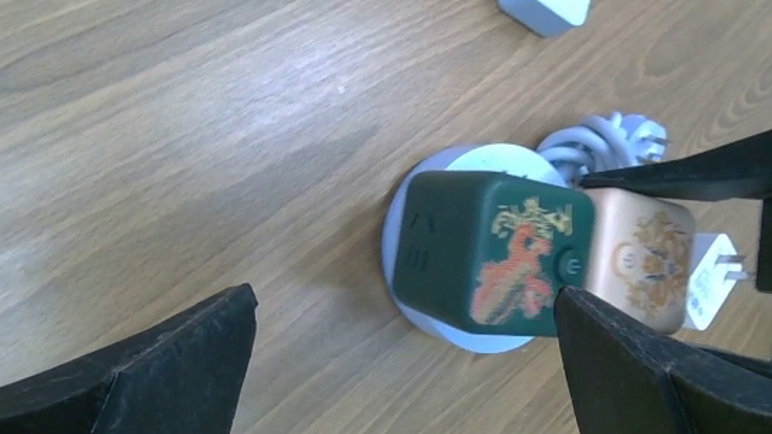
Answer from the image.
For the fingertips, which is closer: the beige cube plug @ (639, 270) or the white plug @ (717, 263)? The beige cube plug
